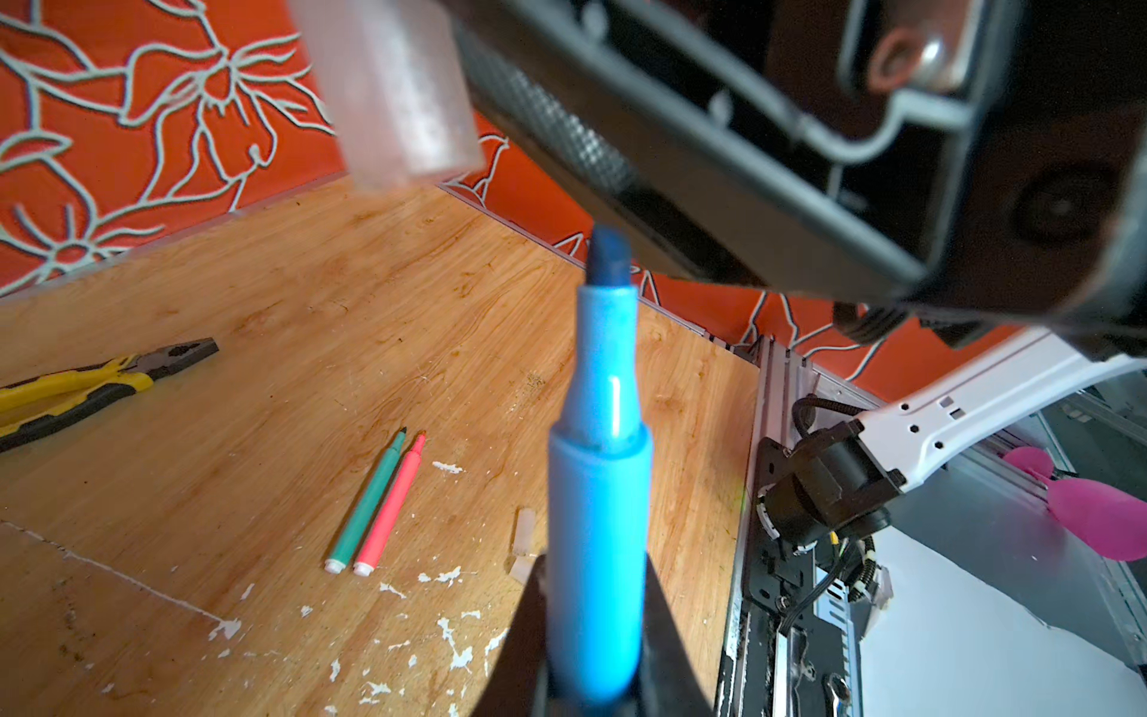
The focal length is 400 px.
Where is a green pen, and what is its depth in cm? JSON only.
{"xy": [380, 481], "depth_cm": 35.4}
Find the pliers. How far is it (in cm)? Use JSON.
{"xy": [117, 379], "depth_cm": 33.8}
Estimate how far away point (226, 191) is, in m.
0.524
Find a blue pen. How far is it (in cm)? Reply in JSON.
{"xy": [599, 434], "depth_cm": 5.6}
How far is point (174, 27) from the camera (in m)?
0.412
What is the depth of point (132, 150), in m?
0.426
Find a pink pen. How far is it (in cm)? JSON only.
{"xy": [372, 548], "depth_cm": 31.9}
